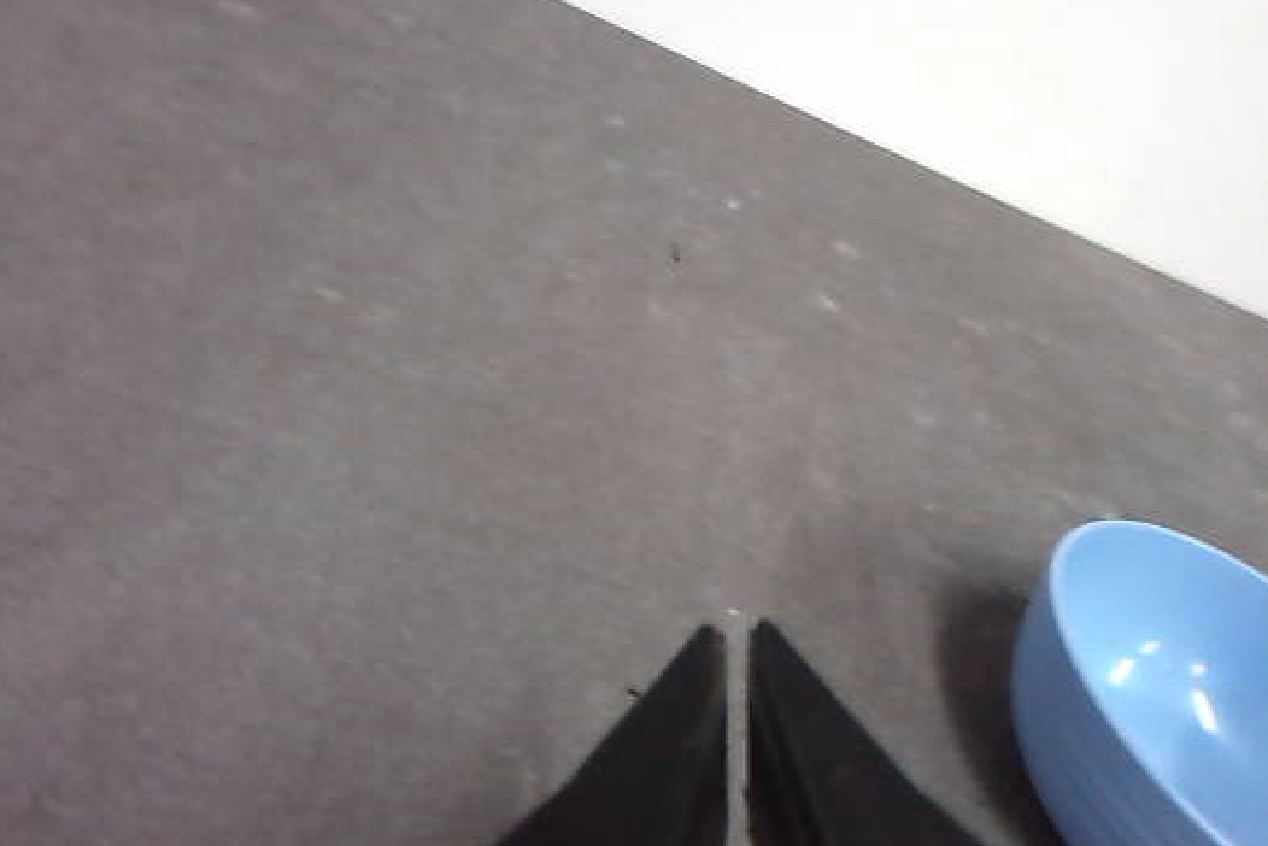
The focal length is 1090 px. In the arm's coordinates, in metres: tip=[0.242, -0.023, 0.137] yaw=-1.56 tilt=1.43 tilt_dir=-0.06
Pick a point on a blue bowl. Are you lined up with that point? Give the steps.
Blue bowl: pixel (1252, 758)
Going straight down, the gripper lands: below the picture
Gap right in the picture ≈ 0.214 m
Gap up in the picture ≈ 0.144 m
Picture right, in the arm's axes = (cos(yaw), sin(yaw)) = (cos(-1.56), sin(-1.56)) = (0.011, -1.000)
Picture up, in the arm's axes = (-sin(yaw), cos(yaw)) = (1.000, 0.011)
Move = gap right * picture right + gap up * picture up = 0.214 * (0.011, -1.000) + 0.144 * (1.000, 0.011) = (0.146, -0.212) m
Goal = tip + move = (0.242, -0.023) + (0.146, -0.212) = (0.388, -0.235) m
Distance to move = sqrt(0.146^2 + (-0.212)^2) = 0.257 m
Lined up (within 0.02 m)? 0.257 >= 0.02, so no
